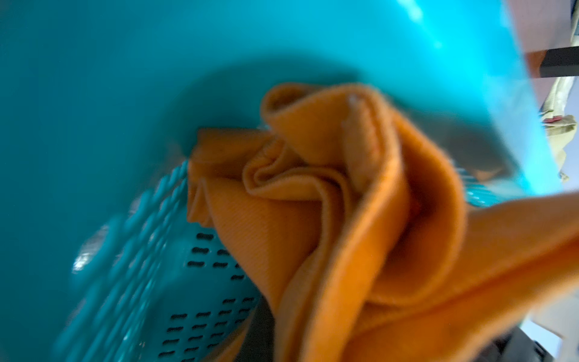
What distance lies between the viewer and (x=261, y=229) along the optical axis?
7.9 centimetres

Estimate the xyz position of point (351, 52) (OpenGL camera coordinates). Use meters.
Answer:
(0.016, 0.030, -0.052)

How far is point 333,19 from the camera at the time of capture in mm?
45

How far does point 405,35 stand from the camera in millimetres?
48

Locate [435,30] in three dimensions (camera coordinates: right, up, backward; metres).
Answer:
(0.035, 0.033, -0.048)

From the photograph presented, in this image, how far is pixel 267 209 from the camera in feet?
0.270

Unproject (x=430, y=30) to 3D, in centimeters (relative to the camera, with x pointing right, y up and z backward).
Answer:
(3.3, 3.3, -4.7)

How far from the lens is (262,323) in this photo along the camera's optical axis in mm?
66

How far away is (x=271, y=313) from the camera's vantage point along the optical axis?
67 mm

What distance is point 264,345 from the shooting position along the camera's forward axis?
62 mm

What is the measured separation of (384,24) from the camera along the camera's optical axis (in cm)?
4.6

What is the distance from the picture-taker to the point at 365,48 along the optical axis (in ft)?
0.166
